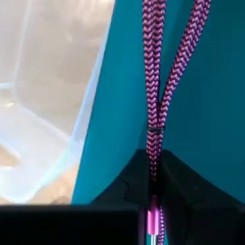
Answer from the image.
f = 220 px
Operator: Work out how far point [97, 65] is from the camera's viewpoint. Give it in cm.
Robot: 19.0 cm
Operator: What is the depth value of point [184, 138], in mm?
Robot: 164 mm
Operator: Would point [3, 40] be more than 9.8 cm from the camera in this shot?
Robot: yes
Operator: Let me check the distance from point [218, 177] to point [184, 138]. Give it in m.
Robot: 0.037 m
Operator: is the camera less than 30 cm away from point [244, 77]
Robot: yes
